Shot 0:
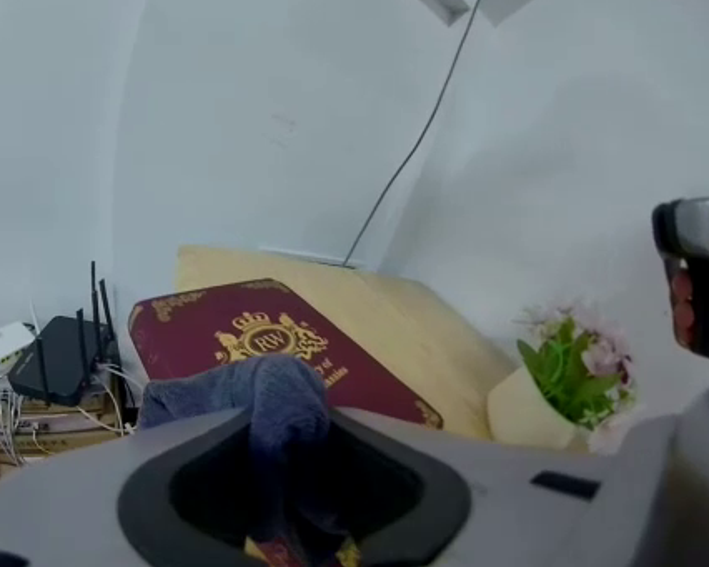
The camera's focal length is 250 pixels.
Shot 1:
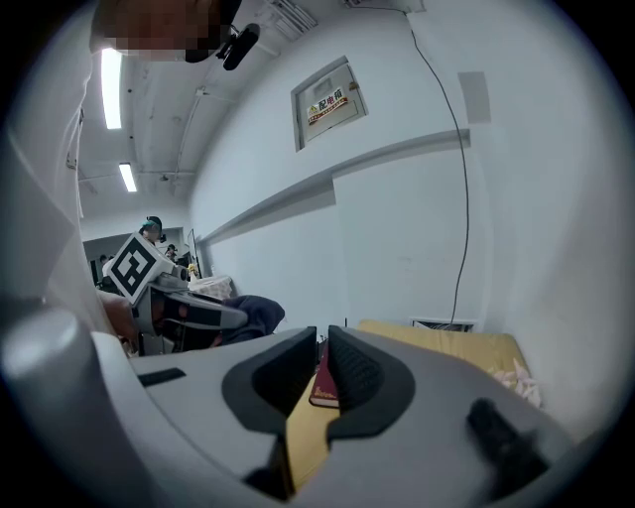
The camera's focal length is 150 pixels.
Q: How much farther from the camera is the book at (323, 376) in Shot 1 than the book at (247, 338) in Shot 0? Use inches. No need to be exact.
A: 6 in
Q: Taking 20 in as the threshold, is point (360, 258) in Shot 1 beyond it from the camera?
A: Yes
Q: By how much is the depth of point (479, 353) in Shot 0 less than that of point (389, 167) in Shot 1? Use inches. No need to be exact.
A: 3 in
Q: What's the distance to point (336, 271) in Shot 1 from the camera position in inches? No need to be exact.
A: ~38 in
